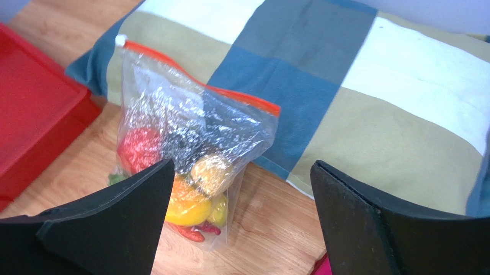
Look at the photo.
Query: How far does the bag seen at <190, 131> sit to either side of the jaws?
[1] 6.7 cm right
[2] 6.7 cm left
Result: 2
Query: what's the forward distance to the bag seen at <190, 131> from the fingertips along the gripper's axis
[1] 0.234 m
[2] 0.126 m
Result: 2
